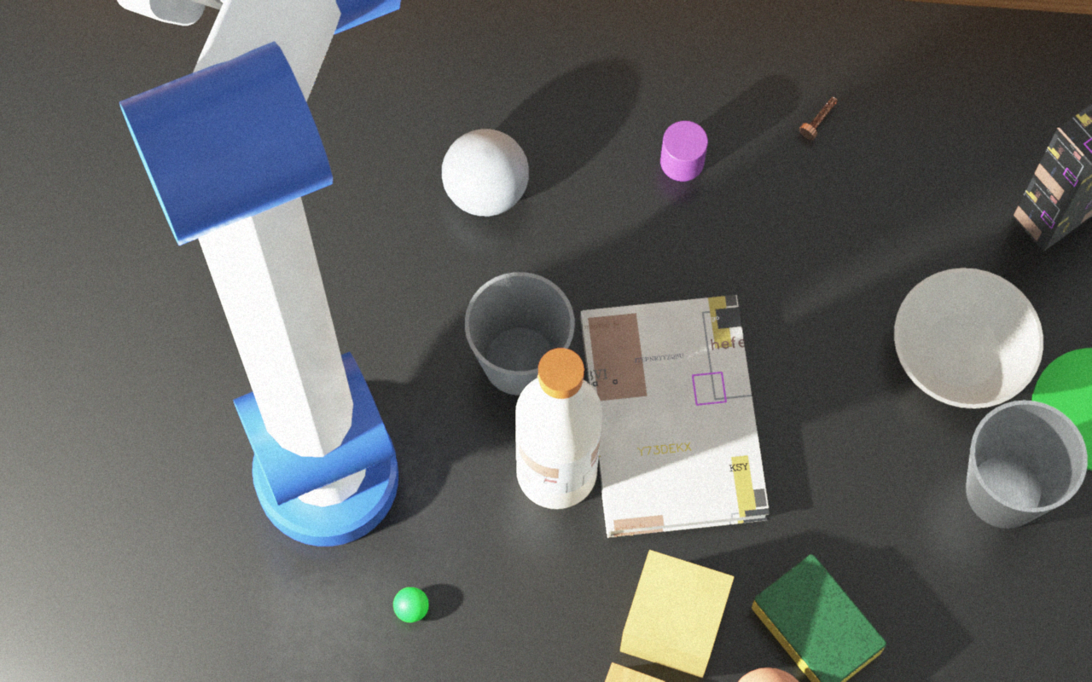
Q: Find the distance between the bowl at [968, 338] and the camera.
[A] 1.79 m
[B] 3.18 m
A: A
Q: 1.1 m: is the bottle at [558, 432] farther than that from the camera?
[A] Yes
[B] No
A: A
Q: What's the camera's distance to the cylinder at [683, 151]?
[A] 0.82 m
[B] 1.80 m
[C] 0.38 m
[D] 3.95 m
A: B
Q: How far from the bowl at [968, 338] is the bottle at [558, 432]?
[A] 0.10 m
[B] 0.19 m
[C] 0.72 m
[D] 0.37 m
A: D
